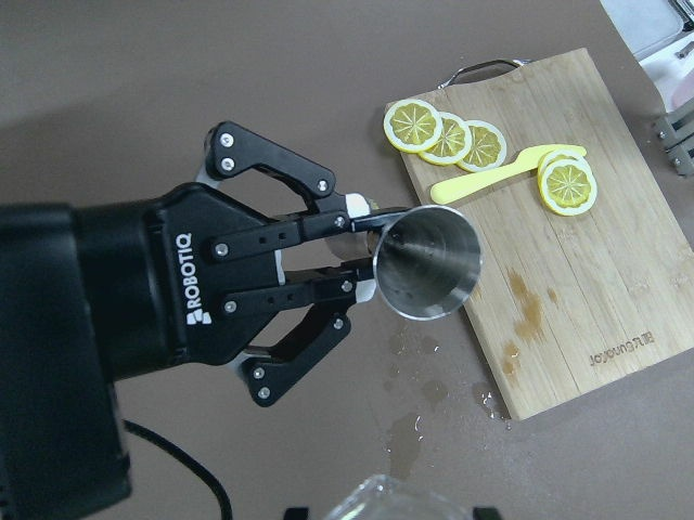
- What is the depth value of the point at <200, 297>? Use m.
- about 0.216 m
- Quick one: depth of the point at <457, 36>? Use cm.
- about 55.6 cm
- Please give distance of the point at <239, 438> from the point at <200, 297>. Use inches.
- about 10.2 in
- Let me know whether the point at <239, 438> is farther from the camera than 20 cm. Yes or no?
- yes
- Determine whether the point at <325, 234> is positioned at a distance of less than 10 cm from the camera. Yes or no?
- no
